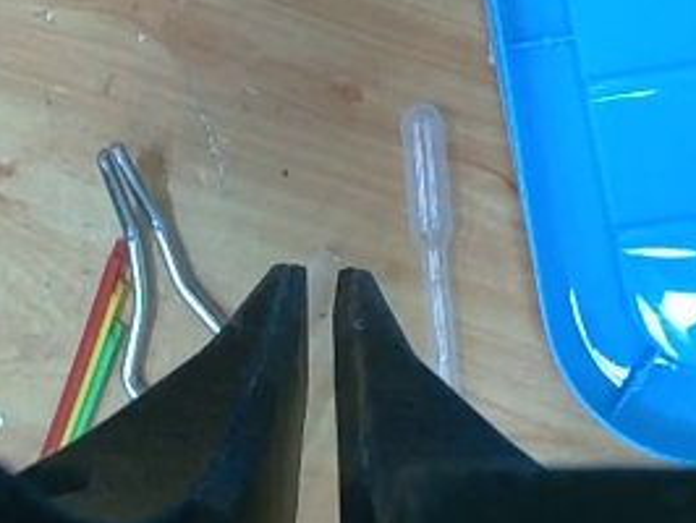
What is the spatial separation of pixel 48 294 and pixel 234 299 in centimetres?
5.5

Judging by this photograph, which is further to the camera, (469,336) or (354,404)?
(469,336)

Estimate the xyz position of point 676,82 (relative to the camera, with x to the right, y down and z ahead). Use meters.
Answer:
(0.090, -0.049, 0.274)

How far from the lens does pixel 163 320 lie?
298 mm

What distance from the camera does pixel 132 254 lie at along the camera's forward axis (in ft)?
0.973

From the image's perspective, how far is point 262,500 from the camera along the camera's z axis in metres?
0.101

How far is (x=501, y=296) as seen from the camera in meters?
0.288

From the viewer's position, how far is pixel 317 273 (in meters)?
0.293

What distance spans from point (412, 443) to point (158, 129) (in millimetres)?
227

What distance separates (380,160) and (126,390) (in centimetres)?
9.8

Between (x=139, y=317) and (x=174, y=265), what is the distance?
0.018 metres

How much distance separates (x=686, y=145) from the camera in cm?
27.4

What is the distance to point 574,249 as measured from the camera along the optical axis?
0.280 m

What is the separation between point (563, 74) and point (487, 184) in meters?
0.037

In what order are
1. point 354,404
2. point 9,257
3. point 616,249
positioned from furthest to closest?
1. point 9,257
2. point 616,249
3. point 354,404

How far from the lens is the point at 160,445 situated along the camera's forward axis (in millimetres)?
85

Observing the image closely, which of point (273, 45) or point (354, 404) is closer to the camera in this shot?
point (354, 404)

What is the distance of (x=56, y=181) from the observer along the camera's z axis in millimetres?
301

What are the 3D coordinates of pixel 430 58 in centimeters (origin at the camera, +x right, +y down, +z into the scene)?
(2.4, -5.8, 28.9)

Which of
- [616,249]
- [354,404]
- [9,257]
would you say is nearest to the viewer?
[354,404]

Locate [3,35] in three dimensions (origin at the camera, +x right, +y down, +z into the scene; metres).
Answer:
(-0.103, -0.068, 0.302)

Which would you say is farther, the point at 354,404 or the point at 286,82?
the point at 286,82

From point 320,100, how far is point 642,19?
9.3 cm
